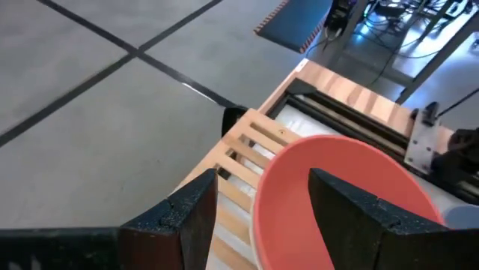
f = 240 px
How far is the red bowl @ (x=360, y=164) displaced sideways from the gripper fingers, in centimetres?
9.7 right
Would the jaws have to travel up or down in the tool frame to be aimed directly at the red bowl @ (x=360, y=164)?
down
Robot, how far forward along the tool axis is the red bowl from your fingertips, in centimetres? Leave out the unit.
10.0
